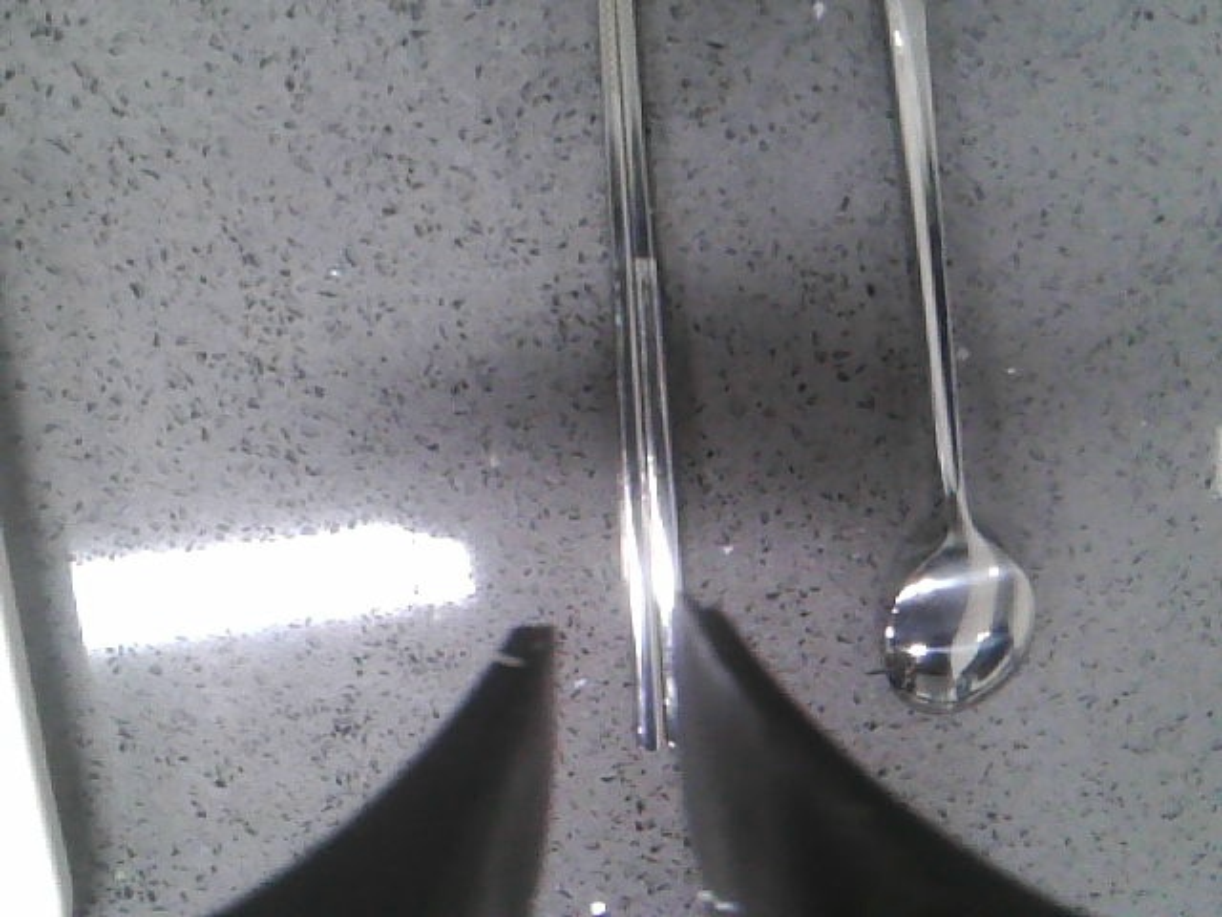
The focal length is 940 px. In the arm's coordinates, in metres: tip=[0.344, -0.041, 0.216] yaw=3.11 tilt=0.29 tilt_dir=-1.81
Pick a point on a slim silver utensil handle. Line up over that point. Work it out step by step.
Slim silver utensil handle: pixel (646, 488)
Spot straight below the gripper: (596, 540)
Gap right in the picture ~ 0.012 m
Gap up in the picture ~ 0.012 m
Picture right, in the arm's axes = (cos(yaw), sin(yaw)) = (cos(3.11), sin(3.11)) = (-1.000, 0.032)
Picture up, in the arm's axes = (-sin(yaw), cos(yaw)) = (-0.032, -1.000)
Move = gap right * picture right + gap up * picture up = 0.012 * (-1.000, 0.032) + 0.012 * (-0.032, -1.000) = (-0.012, -0.012) m
New position = tip + move = (0.344, -0.041) + (-0.012, -0.012) = (0.332, -0.053) m
Length of the move = sqrt((-0.012)**2 + (-0.012)**2) = 0.017 m
Lined up already (within 0.02 m)? 0.017 < 0.02, so yes
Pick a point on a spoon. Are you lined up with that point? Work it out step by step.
Spoon: pixel (957, 635)
Spot straight below the gripper: (596, 540)
Gap right in the picture ~ 0.087 m
Gap up in the picture ~ -0.026 m
Picture right, in the arm's axes = (cos(yaw), sin(yaw)) = (cos(3.11), sin(3.11)) = (-1.000, 0.032)
Picture up, in the arm's axes = (-sin(yaw), cos(yaw)) = (-0.032, -1.000)
Move = gap right * picture right + gap up * picture up = 0.087 * (-1.000, 0.032) + (-0.026) * (-0.032, -1.000) = (-0.086, 0.029) m
New position = tip + move = (0.344, -0.041) + (-0.086, 0.029) = (0.258, -0.012) m
Length of the move = sqrt((-0.086)**2 + 0.029**2) = 0.091 m
Lined up (within 0.02 m)? 0.091 >= 0.02, so no
